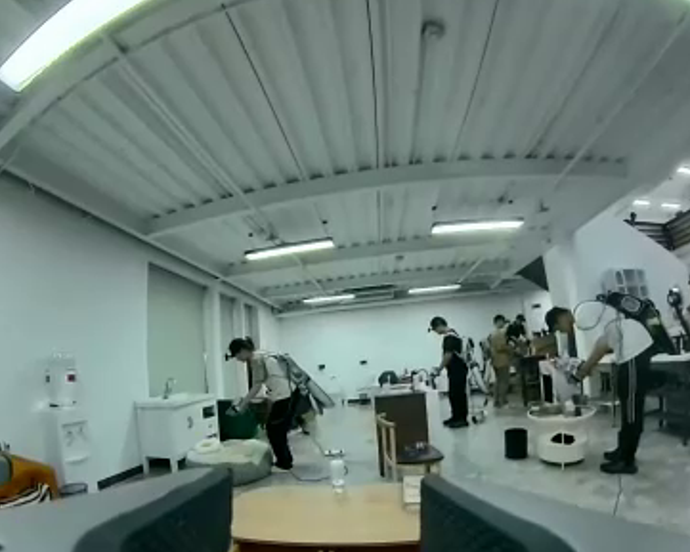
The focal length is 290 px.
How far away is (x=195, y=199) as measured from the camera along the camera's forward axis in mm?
2852

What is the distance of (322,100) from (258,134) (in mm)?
572

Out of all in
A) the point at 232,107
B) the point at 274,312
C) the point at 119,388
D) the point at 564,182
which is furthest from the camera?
the point at 274,312

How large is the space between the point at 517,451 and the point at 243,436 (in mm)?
3486

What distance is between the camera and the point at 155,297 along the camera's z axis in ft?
11.326

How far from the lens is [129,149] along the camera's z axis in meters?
1.990

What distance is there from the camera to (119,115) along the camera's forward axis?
5.451 feet

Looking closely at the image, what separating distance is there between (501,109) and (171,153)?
8.824ft

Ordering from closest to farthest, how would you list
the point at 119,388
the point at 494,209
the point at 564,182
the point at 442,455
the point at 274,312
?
the point at 442,455 < the point at 119,388 < the point at 564,182 < the point at 494,209 < the point at 274,312

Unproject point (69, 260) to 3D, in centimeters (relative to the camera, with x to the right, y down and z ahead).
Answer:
(-254.1, -26.5, 207.3)

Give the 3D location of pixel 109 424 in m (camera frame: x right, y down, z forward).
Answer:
(-2.317, 1.365, 2.059)

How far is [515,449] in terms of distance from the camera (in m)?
2.205

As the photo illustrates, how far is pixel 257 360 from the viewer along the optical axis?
2719 millimetres

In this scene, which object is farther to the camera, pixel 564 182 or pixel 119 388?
pixel 564 182

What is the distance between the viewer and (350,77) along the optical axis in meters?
1.820

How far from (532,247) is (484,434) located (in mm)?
3384

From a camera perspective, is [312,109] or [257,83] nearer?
[257,83]

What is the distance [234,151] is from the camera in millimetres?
2331

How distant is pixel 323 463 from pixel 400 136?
3258 millimetres

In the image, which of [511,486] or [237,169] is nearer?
[511,486]

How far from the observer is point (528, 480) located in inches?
66.62

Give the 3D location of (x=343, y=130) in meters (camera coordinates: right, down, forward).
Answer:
(-0.007, -1.183, 2.297)

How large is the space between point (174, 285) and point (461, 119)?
161.27 inches
